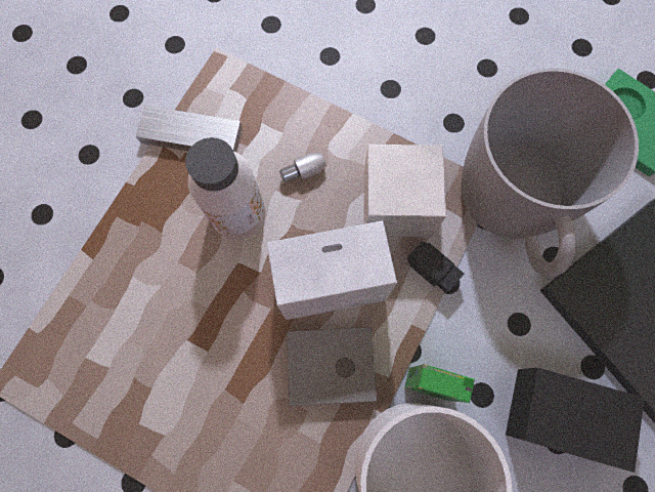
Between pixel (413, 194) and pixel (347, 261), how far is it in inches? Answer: 2.9 inches.
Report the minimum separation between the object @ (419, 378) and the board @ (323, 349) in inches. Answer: 0.9 inches.
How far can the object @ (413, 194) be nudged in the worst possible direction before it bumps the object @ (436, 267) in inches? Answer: 0.3 inches.
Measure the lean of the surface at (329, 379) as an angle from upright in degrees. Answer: 90°.
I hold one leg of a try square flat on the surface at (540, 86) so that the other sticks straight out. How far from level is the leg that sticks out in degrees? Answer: 1°.
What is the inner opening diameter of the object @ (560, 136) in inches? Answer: 3.6 inches.
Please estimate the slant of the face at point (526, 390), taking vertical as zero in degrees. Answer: 0°.
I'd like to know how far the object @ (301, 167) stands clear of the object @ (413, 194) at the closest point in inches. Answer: 1.2 inches.
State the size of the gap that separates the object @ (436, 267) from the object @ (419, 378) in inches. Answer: 2.3 inches.
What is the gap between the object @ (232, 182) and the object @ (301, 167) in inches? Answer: 0.8 inches.
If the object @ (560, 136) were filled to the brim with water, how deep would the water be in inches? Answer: 3.7 inches.
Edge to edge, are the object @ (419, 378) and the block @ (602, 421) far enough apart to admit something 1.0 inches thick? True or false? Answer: True.
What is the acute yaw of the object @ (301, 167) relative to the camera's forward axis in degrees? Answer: 68°.
